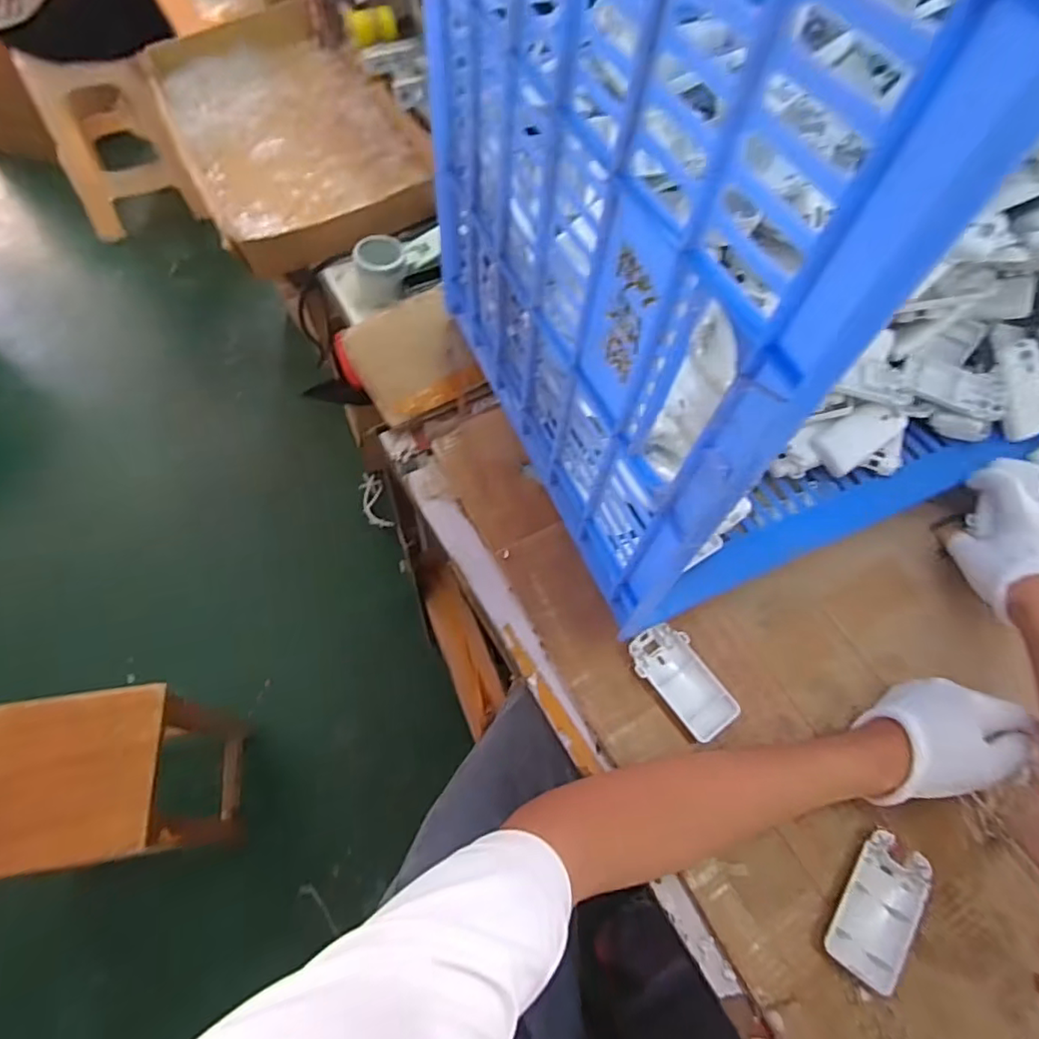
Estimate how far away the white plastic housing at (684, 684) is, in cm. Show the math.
Edges: (641, 633), (726, 730)
Actual size ≈ 10.7 cm
Apparent size = √((726 − 641)² + (730 − 633)²) = 129 px
Focal length ≈ 570 px
Depth = focal length × actual size ÷ apparent size = 570 × 10.7 ÷ 129 = 47.3 cm
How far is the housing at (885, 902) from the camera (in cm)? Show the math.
Edges: (918, 852), (862, 986)
Actual size ≈ 10.2 cm
Apparent size = √((918 − 862)² + (986 − 852)²) = 145 px
Depth = focal length × actual size ÷ apparent size = 570 × 10.2 ÷ 145 = 40.1 cm
